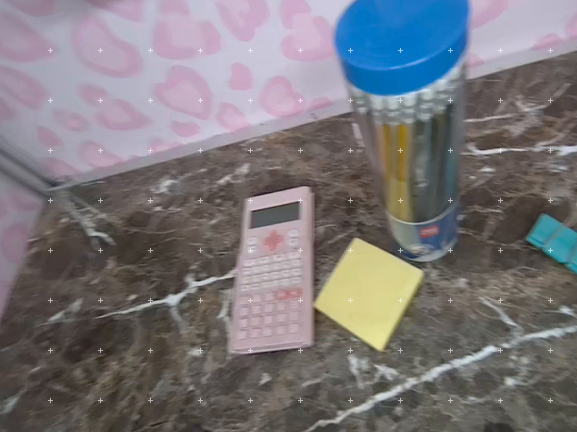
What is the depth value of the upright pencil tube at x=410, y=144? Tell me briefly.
Roughly 19.7 cm.

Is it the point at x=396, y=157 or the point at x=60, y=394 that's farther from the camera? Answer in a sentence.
That would be the point at x=60, y=394.

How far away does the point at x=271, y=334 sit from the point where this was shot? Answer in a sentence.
That's 32.5 cm.

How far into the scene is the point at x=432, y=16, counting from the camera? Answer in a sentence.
I'd say 16.5 cm.

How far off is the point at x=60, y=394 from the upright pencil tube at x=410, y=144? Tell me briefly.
~43.2 cm

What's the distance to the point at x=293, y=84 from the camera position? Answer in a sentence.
It's about 47.1 cm away.

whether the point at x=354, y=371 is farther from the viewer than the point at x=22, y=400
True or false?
False

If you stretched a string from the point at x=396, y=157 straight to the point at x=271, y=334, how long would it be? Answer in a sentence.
I'd say 19.4 cm.

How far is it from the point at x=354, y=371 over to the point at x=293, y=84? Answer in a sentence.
The distance is about 33.8 cm.

